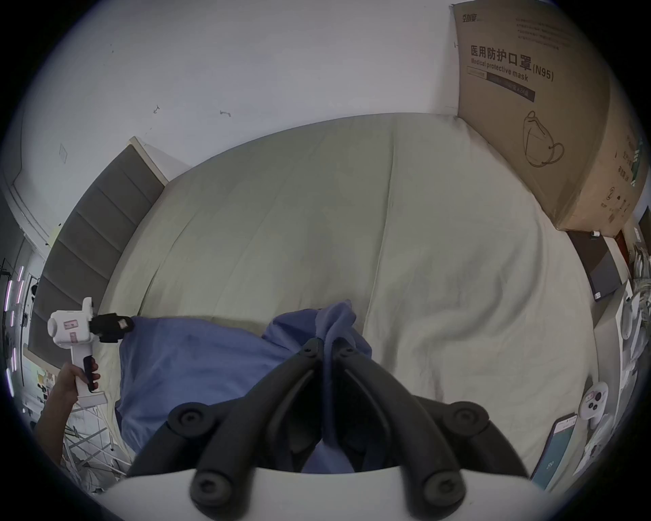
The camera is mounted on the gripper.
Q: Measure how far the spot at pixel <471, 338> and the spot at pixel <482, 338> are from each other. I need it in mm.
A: 15
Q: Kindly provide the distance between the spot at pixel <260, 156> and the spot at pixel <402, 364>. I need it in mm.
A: 633
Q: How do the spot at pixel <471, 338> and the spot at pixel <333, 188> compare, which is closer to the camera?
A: spot at pixel <471, 338>
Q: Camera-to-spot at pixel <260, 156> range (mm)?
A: 530
